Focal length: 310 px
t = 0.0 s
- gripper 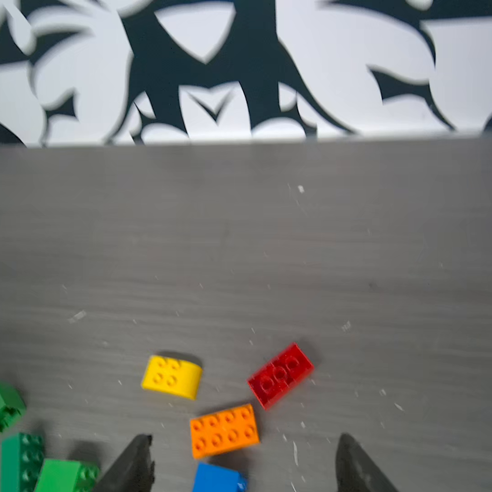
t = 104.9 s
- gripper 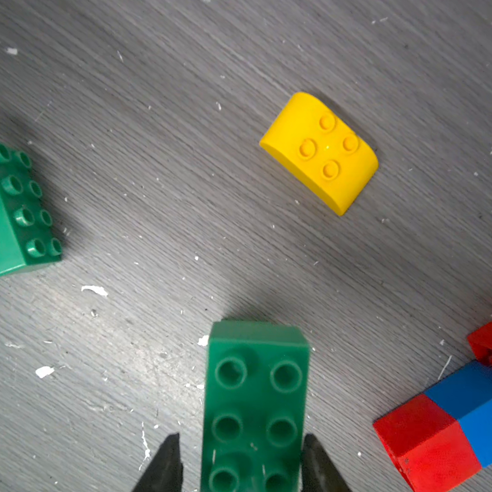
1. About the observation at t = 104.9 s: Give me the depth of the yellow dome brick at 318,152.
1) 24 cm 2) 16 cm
2) 16 cm
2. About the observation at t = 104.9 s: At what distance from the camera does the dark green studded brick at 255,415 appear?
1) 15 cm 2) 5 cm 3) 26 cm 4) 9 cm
4) 9 cm
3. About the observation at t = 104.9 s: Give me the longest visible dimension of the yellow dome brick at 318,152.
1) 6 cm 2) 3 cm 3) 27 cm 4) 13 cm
1) 6 cm
